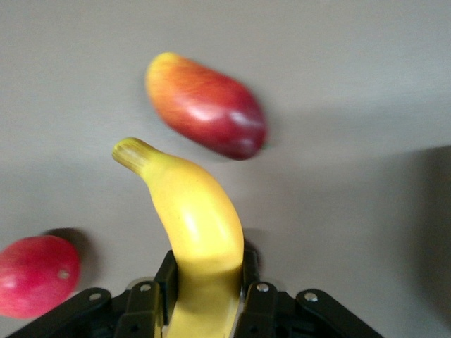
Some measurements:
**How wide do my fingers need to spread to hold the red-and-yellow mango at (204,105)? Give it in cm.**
6.0 cm

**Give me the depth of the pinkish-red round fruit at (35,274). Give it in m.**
0.242 m

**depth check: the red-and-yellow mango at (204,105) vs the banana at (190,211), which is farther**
the red-and-yellow mango

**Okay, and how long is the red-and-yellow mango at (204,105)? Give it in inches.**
4.5 in

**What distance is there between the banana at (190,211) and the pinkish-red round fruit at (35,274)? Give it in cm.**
20.0 cm

